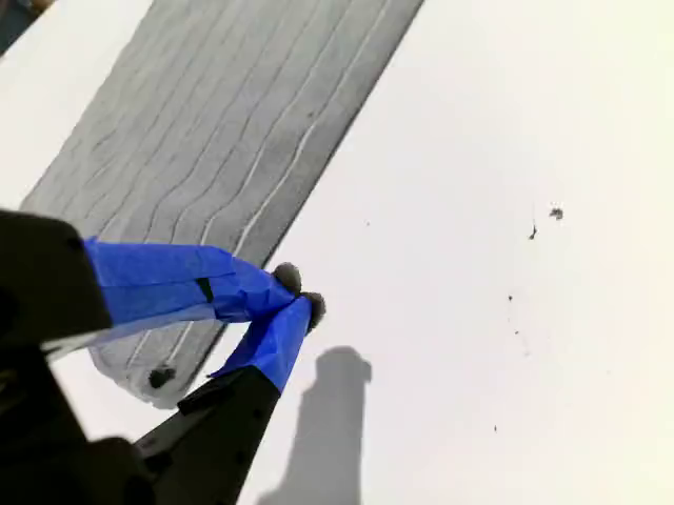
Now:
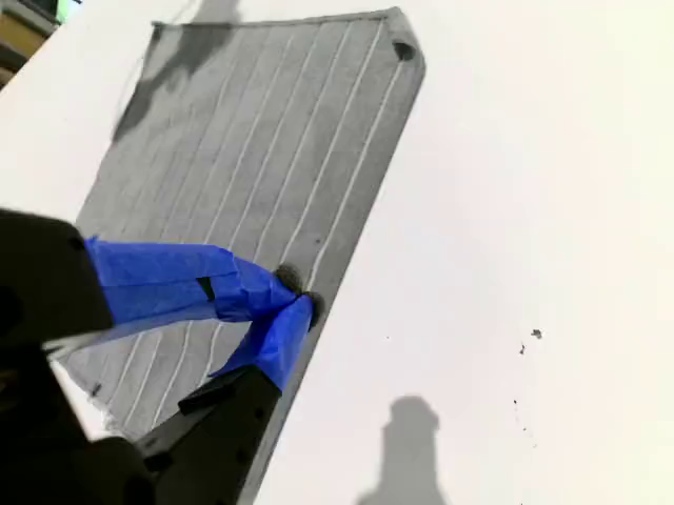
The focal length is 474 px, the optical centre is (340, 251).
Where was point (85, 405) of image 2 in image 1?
hidden
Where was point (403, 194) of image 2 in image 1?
[424, 73]
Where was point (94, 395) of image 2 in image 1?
hidden
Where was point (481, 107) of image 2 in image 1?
out of view
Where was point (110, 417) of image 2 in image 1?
hidden
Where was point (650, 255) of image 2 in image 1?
out of view
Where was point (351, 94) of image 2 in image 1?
out of view
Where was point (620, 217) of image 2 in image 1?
out of view
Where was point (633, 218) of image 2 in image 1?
out of view
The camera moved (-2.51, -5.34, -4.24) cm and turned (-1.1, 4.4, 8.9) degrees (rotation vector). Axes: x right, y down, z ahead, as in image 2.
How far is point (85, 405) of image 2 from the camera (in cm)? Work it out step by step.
Match in image 1: hidden, so can't triangulate
Depth ~ 34.1 cm
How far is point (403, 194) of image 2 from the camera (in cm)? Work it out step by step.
Match in image 1: (424, 73)
Lens distortion: small
Corrected for the turn = (424, 73) rotated by (1.1, -4.4, -8.9) degrees = (358, 56)
Parallax in y = 56 - 194 = -138 px
Pixels from centre = 56 - 251 = -195 px
Depth = (focal length * move down - pixels from centre * move ahead) / parallax = (474 * (-5.34) - (-195) * (-4.24)) / (-138) = (-2531.16 - 826.8) / (-138) = -3357.96 / (-138) = 24.3 cm
